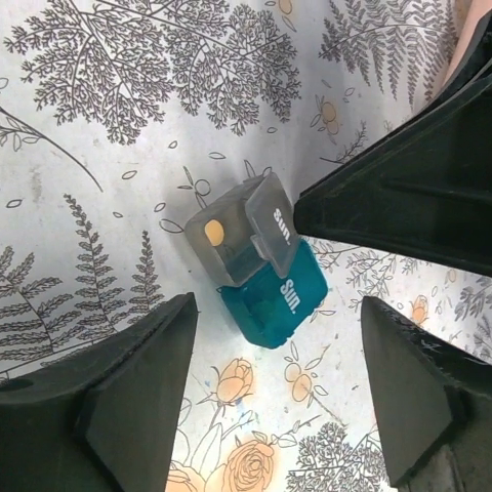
left or right from the gripper to the pale orange round pill	left
the pale orange round pill ahead of fingertips along the approach axis	2cm
fingertip plane to the tiny teal box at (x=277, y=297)	1cm
